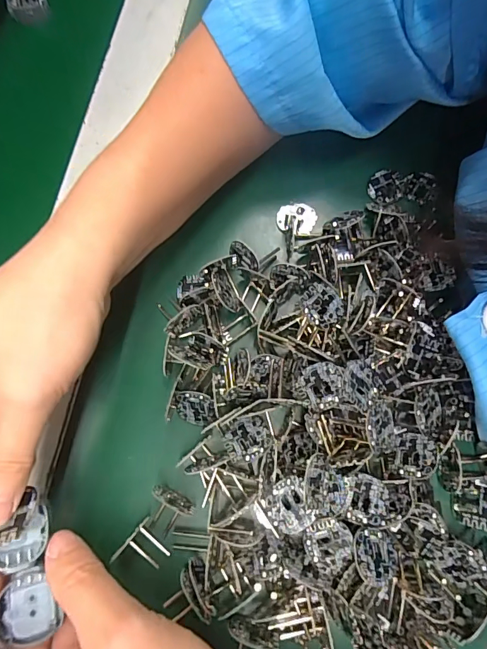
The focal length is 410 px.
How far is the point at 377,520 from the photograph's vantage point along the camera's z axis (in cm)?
18.9

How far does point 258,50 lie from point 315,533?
22.8cm

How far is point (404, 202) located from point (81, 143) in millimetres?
218

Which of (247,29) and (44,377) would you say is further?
(247,29)

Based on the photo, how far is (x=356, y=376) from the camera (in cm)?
19.8

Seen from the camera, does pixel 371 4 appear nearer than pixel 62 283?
No

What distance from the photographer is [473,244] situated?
0.657 feet

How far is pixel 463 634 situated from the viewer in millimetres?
180

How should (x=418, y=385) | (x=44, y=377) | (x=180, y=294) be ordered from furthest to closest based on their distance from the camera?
(x=180, y=294) > (x=418, y=385) > (x=44, y=377)

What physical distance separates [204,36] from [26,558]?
0.253 m

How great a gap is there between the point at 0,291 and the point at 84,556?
0.111 m

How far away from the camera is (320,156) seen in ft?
0.858

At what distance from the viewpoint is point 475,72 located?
0.202 m

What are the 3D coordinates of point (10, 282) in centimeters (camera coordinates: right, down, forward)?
(-8.7, -1.6, 15.3)

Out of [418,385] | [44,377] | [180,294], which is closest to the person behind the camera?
[44,377]

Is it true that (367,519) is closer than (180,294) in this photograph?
Yes

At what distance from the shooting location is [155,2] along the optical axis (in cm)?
30.5

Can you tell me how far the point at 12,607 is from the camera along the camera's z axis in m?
0.169

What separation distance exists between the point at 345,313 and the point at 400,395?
5.5 centimetres

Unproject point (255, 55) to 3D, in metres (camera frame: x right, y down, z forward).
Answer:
(0.006, -0.130, 0.195)

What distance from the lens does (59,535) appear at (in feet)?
0.575

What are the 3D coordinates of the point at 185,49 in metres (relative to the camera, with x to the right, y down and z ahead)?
(-0.030, -0.141, 0.206)
